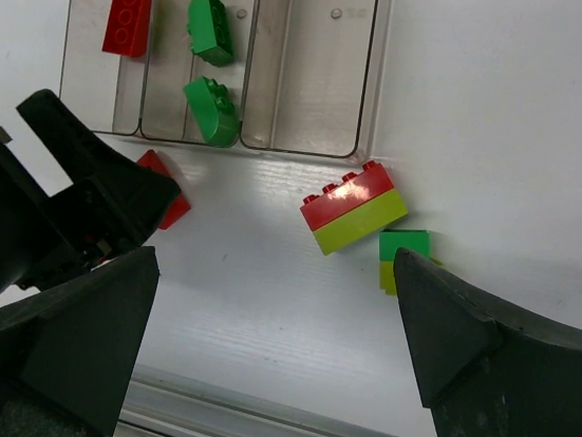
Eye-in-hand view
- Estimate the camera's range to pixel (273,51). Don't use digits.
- thirty-two centimetres
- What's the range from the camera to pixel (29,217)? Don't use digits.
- twenty-one centimetres
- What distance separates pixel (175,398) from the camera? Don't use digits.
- thirty-seven centimetres
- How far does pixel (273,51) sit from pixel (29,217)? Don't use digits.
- twenty-one centimetres
